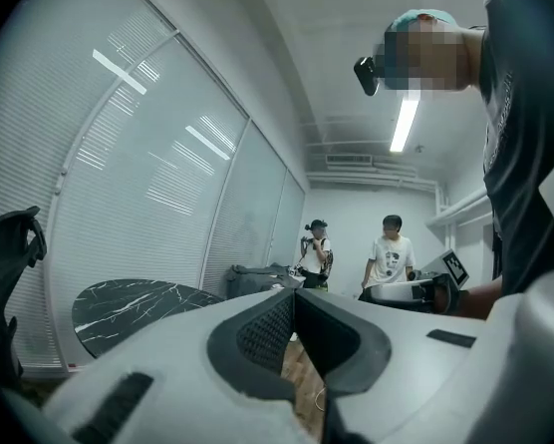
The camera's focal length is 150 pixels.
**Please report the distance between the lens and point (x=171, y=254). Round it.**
1.0m

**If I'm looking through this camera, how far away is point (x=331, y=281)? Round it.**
2.7m

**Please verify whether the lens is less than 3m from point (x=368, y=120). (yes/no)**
yes

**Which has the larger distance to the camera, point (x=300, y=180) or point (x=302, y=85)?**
point (x=300, y=180)

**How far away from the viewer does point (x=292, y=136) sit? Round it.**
2.3m

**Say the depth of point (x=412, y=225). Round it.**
2.4m

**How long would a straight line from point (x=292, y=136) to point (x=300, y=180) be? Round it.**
0.9m

